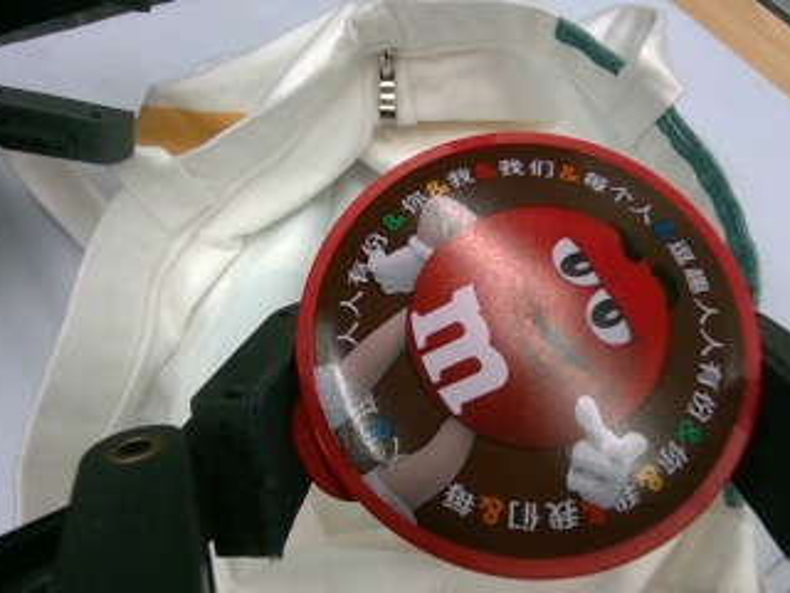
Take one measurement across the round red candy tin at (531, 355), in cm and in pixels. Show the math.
Physical size ≈ 6.2 cm
Edge pixels: (297, 355), (759, 355)
Size in pixels = 759 − 297 = 462 px
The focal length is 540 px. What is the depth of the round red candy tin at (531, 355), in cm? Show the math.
Depth = focal length × physical size ÷ size in pixels = 540 × 6.2 ÷ 462 = 7.2 cm
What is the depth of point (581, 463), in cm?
6.8
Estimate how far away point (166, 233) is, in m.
0.231
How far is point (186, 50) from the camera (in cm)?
34.6
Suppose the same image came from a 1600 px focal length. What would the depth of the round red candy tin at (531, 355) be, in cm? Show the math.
Depth = focal length × physical size ÷ size in pixels = 1600 × 6.2 ÷ 462 = 21.5 cm
